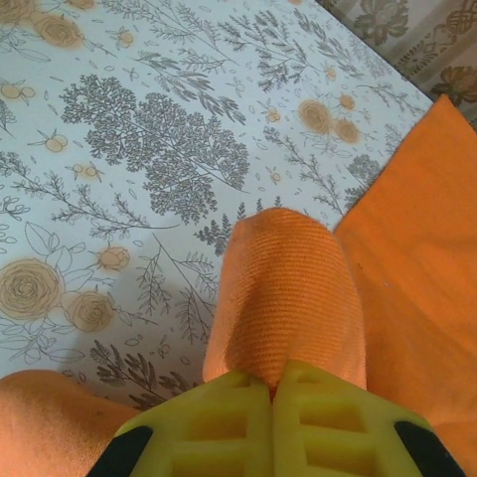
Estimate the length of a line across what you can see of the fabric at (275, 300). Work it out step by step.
Real size ≈ 4.1 cm
Edges: (217, 302), (359, 298)
Size in the image = √((359 − 217)² + (302 − 298)²) = 142 px
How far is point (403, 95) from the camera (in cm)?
48.6
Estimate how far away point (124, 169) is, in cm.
29.5
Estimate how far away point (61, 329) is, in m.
0.247
